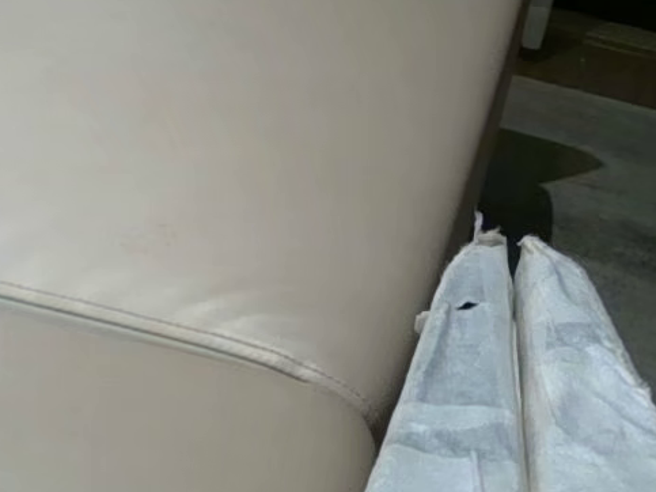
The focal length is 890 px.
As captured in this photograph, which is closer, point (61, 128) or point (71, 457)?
point (71, 457)

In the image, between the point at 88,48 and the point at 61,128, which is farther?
the point at 88,48

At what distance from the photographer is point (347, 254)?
51.3 centimetres

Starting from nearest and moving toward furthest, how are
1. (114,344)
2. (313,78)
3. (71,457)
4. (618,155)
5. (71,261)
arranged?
1. (71,457)
2. (114,344)
3. (71,261)
4. (313,78)
5. (618,155)

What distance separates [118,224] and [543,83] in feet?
4.119

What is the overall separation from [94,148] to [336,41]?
0.721 ft

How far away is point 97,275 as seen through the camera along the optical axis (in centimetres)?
48.2

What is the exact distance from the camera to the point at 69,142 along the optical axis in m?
0.572

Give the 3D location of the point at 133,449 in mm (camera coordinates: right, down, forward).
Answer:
(-85, 90, 393)

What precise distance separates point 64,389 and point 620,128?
4.239ft

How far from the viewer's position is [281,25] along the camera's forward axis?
0.706 meters

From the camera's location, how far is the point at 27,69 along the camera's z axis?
0.630m

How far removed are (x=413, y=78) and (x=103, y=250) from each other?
0.927ft

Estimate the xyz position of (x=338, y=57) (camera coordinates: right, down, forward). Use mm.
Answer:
(10, -140, 678)

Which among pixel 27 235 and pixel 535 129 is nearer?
pixel 27 235

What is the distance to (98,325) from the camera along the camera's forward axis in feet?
1.491

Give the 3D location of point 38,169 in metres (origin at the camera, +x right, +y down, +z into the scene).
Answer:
(-0.170, -0.044, 0.548)

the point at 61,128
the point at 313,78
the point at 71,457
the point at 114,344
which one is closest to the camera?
the point at 71,457

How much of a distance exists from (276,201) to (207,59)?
17.0 cm

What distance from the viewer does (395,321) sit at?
1.593ft

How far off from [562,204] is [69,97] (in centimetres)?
88.5

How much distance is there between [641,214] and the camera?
4.324ft

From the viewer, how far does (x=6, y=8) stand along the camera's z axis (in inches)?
27.27
